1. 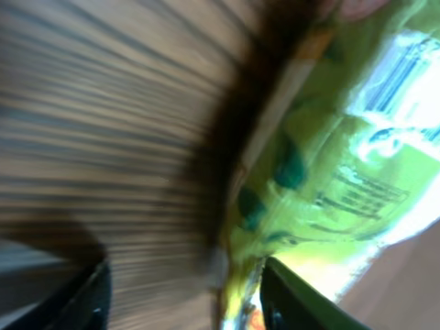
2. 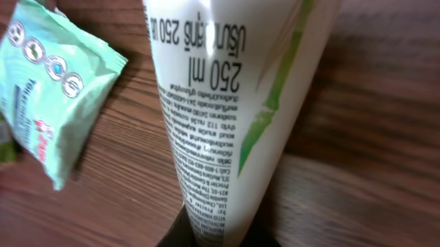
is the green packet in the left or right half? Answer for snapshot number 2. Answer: left
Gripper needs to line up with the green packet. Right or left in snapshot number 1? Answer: right
